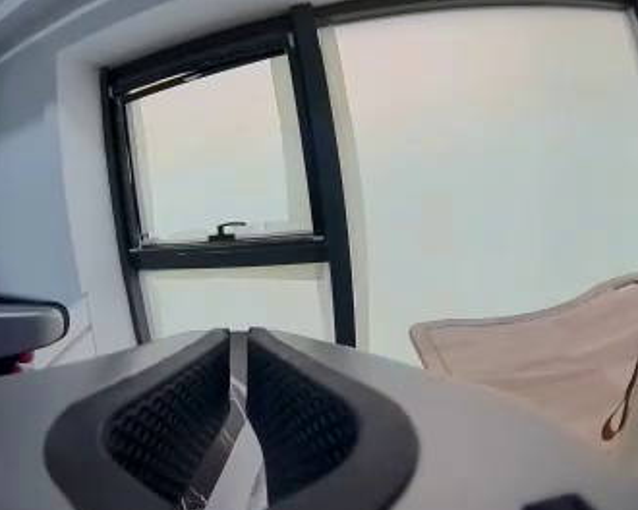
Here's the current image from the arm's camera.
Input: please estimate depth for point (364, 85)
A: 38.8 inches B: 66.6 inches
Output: A
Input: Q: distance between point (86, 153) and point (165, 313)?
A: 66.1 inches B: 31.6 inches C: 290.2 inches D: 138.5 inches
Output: B
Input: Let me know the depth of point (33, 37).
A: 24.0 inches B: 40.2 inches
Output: A
